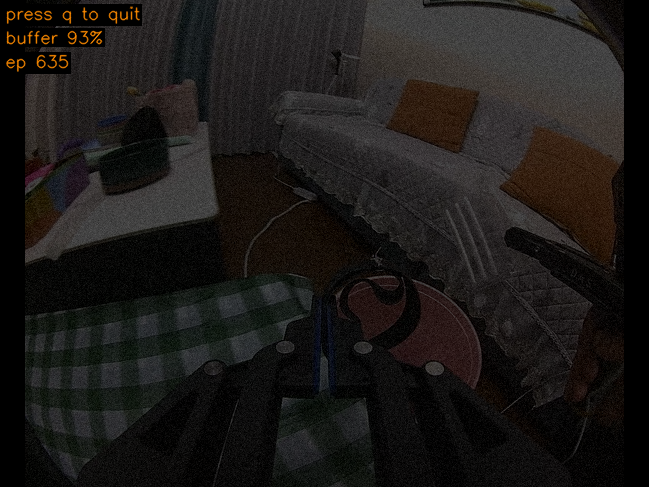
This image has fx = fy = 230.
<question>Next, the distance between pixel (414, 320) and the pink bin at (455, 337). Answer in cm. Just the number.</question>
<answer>28.9</answer>
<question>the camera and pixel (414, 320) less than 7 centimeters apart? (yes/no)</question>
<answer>no</answer>
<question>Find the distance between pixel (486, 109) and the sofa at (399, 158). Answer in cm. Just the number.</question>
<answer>79.4</answer>
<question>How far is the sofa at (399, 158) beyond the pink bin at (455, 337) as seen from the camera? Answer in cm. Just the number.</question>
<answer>31.7</answer>
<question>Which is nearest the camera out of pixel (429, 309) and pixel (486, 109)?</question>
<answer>pixel (429, 309)</answer>
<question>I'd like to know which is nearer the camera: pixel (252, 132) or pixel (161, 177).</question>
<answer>pixel (161, 177)</answer>
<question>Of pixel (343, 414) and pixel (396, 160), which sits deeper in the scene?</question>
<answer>pixel (396, 160)</answer>
